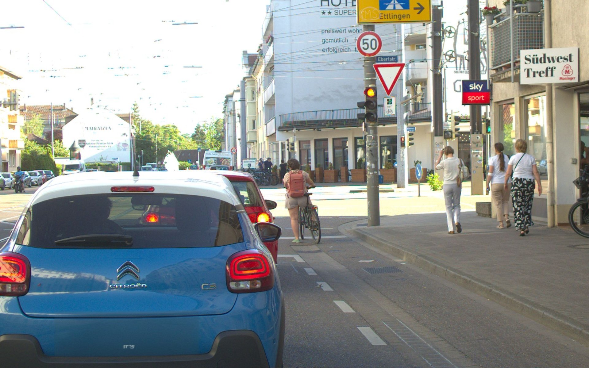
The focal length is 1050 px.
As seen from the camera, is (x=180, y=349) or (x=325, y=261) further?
(x=325, y=261)

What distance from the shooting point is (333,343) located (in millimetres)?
9230

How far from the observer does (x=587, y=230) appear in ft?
56.4

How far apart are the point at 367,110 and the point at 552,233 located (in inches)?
2211

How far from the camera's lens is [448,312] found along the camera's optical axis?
426 inches

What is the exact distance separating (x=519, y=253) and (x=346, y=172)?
173ft

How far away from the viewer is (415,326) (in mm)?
10226

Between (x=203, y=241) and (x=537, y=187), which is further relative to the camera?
(x=537, y=187)

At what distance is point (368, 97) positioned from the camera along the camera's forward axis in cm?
7490

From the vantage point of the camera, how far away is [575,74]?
18.2 metres

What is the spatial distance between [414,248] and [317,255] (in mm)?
2052

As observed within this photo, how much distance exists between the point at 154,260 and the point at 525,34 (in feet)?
51.0

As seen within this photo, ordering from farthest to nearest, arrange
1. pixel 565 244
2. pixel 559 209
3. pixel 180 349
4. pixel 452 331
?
pixel 559 209 → pixel 565 244 → pixel 452 331 → pixel 180 349

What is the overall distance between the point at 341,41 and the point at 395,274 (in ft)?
200

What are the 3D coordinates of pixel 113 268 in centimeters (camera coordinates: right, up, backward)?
(-93, -45, -546)

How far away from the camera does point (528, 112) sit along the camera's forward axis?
21.7m

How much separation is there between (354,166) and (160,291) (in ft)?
220

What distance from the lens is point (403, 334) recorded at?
9937 millimetres

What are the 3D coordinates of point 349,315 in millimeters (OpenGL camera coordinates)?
(594, -1395, -10950)

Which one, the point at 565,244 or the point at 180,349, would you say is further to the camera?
the point at 565,244

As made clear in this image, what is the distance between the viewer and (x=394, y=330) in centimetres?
1004

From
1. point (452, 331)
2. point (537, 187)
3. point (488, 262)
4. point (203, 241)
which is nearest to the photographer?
point (203, 241)

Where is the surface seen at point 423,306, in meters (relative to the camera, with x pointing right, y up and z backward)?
(1.43, -1.37, -11.47)
